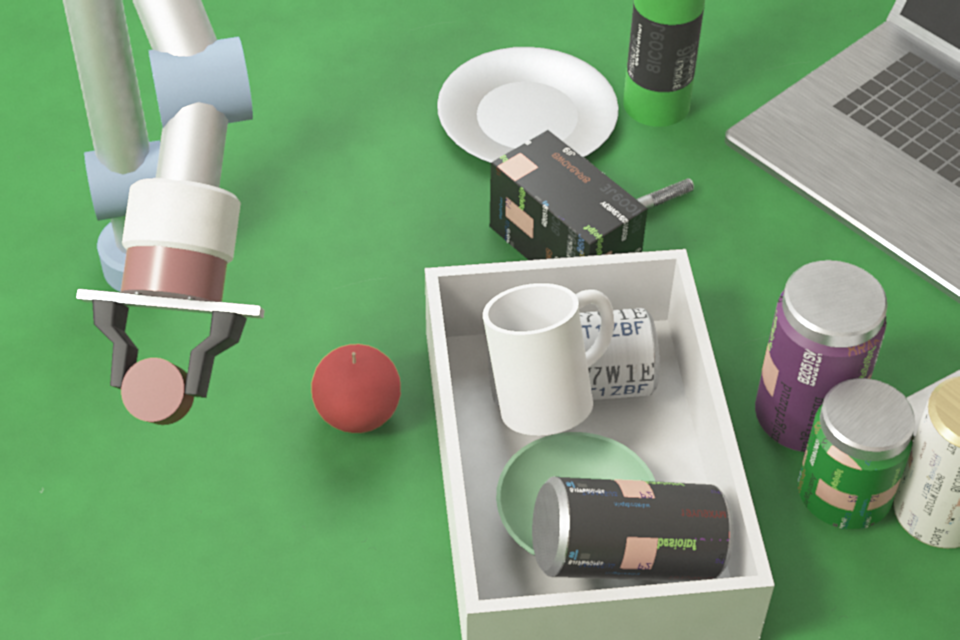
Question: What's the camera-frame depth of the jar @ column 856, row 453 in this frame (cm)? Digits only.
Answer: 111.5

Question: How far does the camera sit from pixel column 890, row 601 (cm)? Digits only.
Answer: 114.4

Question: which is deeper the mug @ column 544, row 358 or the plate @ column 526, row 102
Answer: plate

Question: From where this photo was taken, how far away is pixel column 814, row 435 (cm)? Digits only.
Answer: 114.5

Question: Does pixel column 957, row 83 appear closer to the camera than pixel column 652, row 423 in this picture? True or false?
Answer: False.

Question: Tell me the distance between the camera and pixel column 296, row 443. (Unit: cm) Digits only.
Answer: 122.7

